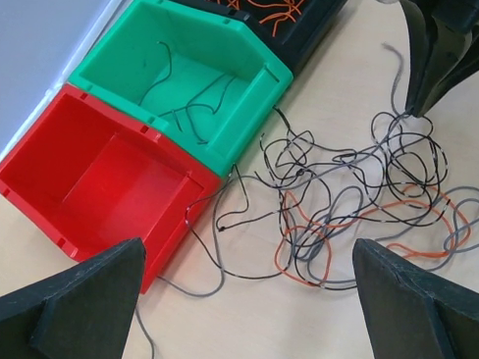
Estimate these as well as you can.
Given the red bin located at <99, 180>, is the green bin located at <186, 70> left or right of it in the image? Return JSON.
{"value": "right"}
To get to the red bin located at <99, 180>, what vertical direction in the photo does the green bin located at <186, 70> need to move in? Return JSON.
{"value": "down"}
